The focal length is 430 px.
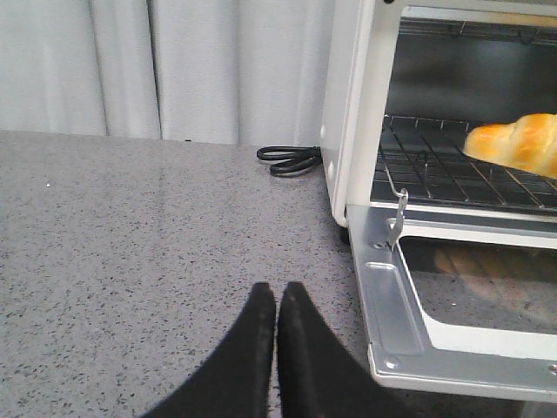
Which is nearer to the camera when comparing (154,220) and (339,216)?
(339,216)

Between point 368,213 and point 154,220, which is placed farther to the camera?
point 154,220

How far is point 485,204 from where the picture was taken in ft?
1.127

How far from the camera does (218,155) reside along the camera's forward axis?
55.6 cm

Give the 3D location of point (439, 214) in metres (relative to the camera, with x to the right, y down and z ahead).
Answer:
(0.121, 0.017, 0.324)

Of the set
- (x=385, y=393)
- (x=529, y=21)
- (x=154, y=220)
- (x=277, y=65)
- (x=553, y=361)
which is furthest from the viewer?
(x=277, y=65)

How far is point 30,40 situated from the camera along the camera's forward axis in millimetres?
548

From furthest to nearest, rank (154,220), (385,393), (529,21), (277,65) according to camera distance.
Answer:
(277,65) > (154,220) > (529,21) > (385,393)

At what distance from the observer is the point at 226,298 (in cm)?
28.7

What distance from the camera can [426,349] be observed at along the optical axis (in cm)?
20.2

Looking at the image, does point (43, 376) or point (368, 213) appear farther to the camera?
point (368, 213)

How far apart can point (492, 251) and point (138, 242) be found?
0.292 metres

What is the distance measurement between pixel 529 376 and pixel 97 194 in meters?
0.385

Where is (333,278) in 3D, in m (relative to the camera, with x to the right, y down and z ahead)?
(0.040, 0.064, 0.315)

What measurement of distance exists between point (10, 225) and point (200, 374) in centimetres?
36.0

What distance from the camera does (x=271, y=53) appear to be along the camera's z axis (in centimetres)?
55.8

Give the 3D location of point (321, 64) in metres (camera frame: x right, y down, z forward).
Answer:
(0.055, -0.166, 0.560)

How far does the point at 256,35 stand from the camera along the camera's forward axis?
550 millimetres

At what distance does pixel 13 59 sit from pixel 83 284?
1.347 ft

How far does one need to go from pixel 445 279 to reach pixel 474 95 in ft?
0.845

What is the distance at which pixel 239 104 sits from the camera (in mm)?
587

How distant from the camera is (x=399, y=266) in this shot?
26.3 centimetres

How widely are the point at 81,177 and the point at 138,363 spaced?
0.291 meters
